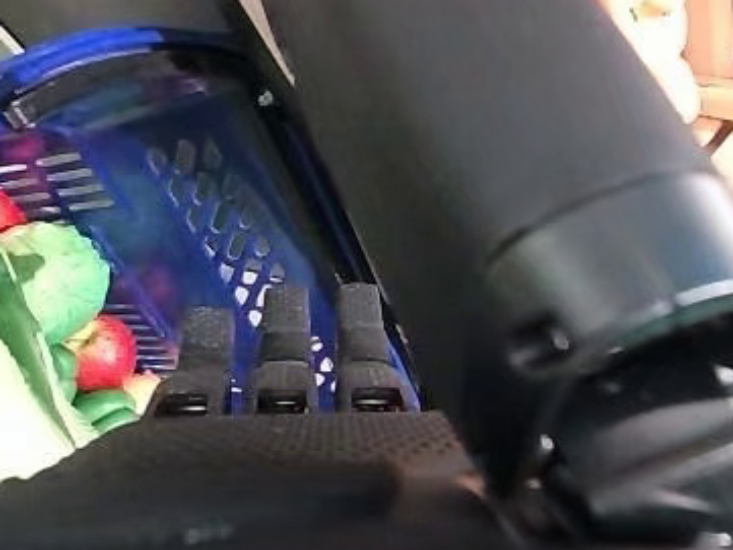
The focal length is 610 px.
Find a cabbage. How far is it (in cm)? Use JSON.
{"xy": [59, 266], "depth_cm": 44.0}
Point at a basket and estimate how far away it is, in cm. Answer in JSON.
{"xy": [132, 134], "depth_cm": 40.8}
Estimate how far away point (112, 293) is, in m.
0.513
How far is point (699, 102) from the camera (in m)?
0.546
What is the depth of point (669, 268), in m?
0.048
